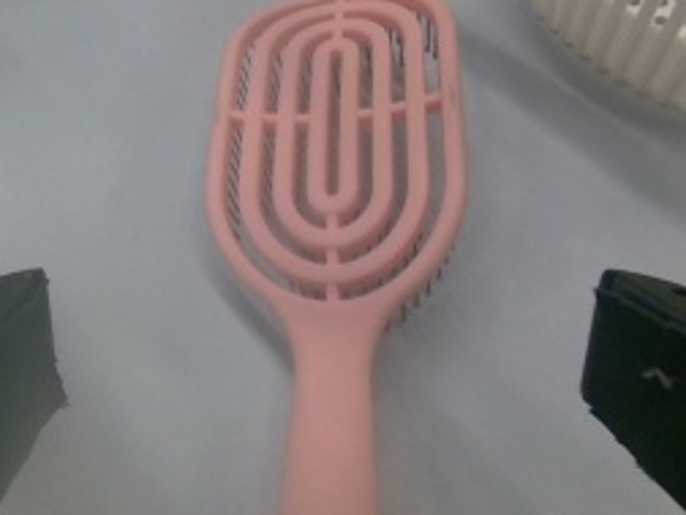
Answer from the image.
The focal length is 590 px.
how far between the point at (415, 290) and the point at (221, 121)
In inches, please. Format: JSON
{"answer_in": 3.0}

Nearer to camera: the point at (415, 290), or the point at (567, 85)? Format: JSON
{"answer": "point at (415, 290)"}

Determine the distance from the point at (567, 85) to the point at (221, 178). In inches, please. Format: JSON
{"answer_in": 4.9}

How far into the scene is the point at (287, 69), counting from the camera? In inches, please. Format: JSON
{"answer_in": 7.3}

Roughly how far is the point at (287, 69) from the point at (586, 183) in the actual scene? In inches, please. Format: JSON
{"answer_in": 4.0}

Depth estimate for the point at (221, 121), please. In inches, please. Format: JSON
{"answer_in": 6.8}

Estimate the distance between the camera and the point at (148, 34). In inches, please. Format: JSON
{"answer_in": 9.5}

